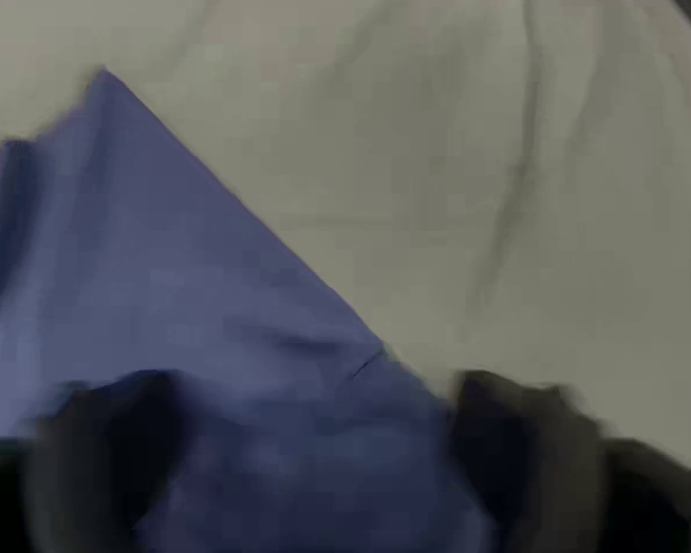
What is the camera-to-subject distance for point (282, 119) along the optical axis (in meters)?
0.125

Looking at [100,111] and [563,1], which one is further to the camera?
[563,1]

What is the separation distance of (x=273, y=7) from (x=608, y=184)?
0.208m

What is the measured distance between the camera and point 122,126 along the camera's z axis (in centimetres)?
12.7

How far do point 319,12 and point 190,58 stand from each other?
75 mm

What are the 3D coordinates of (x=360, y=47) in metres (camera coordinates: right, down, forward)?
(0.010, -0.110, 0.135)

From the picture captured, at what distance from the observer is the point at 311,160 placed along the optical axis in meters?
0.122

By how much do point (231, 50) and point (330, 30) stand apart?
53 mm

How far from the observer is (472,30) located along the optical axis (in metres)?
0.141

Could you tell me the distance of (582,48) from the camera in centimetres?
14.4

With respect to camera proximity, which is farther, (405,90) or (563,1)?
(563,1)

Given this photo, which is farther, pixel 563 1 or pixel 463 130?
pixel 563 1

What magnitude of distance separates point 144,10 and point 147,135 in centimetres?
11.7

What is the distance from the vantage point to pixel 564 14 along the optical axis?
152 mm

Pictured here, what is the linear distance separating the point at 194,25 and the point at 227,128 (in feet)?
0.293

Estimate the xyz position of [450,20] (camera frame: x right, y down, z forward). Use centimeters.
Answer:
(6.3, -14.0, 14.3)

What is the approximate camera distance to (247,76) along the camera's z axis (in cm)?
13.0

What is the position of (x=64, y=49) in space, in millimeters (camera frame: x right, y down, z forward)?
(-197, -154, 136)

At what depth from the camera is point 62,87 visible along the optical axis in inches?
5.07

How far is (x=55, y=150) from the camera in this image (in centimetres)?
12.0

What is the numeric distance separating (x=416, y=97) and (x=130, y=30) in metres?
0.184
